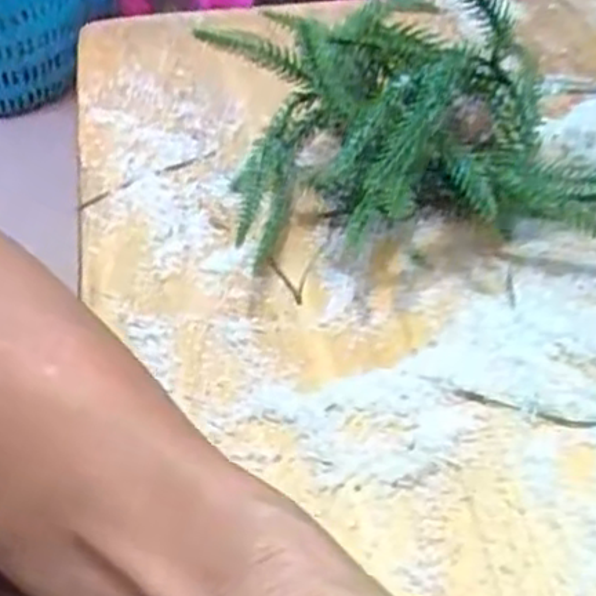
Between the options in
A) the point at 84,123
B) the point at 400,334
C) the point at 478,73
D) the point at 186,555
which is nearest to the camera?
the point at 186,555

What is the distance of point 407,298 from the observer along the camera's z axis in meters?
0.330

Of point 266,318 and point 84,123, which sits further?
point 84,123

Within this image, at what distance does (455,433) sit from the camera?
283mm

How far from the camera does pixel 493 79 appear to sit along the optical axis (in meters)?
0.366

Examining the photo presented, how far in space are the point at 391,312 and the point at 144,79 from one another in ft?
0.668

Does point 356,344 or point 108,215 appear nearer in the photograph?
point 356,344

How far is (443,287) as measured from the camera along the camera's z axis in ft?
1.103

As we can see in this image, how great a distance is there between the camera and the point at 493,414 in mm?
288

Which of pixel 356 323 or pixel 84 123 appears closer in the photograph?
pixel 356 323

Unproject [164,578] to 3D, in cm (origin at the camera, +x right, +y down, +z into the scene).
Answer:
(-2.7, 5.7, 17.2)

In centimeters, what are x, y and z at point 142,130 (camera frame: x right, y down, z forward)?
(-7.2, -7.7, 41.0)

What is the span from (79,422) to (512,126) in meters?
0.234

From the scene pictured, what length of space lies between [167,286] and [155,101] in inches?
5.32

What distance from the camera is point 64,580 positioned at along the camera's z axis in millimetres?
200

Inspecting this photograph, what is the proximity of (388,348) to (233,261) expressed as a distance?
0.240ft

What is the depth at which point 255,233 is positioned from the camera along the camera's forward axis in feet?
1.148

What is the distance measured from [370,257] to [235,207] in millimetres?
62

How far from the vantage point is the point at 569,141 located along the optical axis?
1.324ft

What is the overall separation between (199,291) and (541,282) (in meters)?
0.130

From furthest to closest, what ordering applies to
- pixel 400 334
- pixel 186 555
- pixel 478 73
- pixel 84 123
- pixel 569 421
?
pixel 84 123 > pixel 478 73 > pixel 400 334 > pixel 569 421 > pixel 186 555

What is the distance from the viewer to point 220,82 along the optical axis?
1.452 feet

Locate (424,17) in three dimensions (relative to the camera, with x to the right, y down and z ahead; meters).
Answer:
(0.049, -0.110, 0.356)
